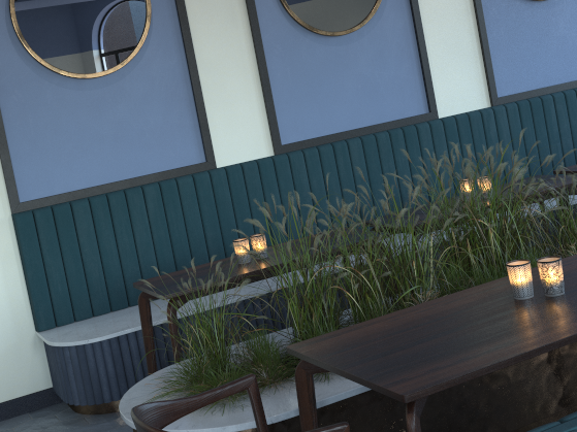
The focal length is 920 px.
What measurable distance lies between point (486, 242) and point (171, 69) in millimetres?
2382

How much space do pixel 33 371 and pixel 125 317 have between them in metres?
0.64

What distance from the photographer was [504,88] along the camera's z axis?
22.2ft

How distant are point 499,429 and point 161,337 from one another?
206 centimetres

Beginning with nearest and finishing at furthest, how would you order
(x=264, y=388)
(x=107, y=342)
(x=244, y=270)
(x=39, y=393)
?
(x=264, y=388) < (x=244, y=270) < (x=107, y=342) < (x=39, y=393)

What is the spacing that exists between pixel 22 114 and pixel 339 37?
2.18m

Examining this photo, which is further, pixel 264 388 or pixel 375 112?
pixel 375 112

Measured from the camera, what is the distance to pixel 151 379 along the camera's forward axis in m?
3.91

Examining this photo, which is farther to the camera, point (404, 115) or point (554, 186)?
point (404, 115)

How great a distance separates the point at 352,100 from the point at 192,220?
1.42m

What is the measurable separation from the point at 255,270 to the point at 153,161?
5.02 ft

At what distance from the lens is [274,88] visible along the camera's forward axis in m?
5.94

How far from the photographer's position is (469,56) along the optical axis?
6.61m

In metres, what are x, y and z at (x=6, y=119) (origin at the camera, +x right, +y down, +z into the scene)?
(-1.63, -0.56, 5.20)

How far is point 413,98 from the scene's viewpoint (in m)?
6.42

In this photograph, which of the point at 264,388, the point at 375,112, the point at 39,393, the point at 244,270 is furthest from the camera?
the point at 375,112

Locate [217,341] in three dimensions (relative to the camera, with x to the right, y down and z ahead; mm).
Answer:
(-281, 493, 3630)

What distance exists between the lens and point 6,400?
529cm

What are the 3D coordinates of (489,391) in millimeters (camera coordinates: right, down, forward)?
(784, 682, 3688)

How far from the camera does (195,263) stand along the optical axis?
18.6 ft

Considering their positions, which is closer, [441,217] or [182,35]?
[441,217]

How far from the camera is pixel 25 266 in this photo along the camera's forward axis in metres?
5.22

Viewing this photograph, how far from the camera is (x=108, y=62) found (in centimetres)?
543
